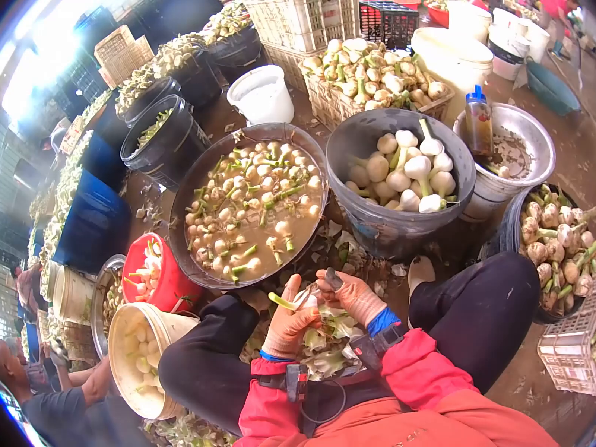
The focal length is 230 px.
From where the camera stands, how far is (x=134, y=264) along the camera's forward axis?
747 millimetres

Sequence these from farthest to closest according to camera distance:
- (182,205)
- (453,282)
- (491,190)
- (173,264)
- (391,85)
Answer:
(182,205) > (173,264) > (391,85) > (491,190) > (453,282)

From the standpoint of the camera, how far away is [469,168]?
39.0 cm

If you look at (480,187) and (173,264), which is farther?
(173,264)

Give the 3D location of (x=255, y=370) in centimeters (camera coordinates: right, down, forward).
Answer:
(-7.8, 25.0, 33.2)

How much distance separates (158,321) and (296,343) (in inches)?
12.86

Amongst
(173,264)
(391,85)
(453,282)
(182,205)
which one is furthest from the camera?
(182,205)

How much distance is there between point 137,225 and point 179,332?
1027 mm

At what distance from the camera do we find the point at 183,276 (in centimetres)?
72.6

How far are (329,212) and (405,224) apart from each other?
389 mm

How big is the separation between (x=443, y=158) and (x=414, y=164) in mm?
82

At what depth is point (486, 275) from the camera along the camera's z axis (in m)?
0.238

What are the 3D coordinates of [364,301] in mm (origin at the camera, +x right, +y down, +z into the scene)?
(116, 137, 380)

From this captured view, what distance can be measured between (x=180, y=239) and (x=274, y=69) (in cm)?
82.5

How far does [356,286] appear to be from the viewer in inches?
15.76

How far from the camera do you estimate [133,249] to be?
0.729 metres

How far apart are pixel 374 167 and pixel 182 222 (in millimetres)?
715

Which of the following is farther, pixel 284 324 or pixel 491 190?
pixel 491 190

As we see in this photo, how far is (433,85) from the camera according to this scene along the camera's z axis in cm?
53.8

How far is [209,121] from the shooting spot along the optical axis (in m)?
1.335

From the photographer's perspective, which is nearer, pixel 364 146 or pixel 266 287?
pixel 364 146

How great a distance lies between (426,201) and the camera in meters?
0.444

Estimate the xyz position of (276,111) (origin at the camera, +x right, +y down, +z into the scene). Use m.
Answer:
(-0.093, -0.460, 0.866)
